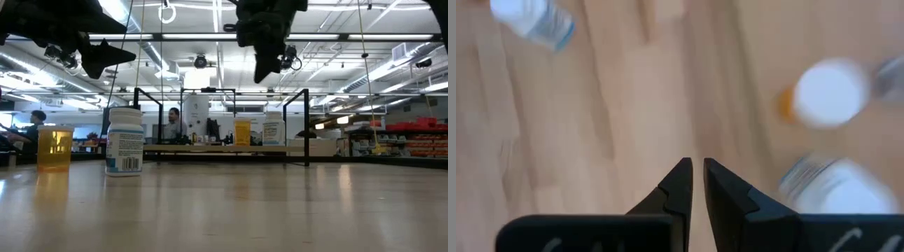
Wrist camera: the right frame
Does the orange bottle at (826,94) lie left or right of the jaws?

right

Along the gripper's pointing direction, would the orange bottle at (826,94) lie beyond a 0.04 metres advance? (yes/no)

yes

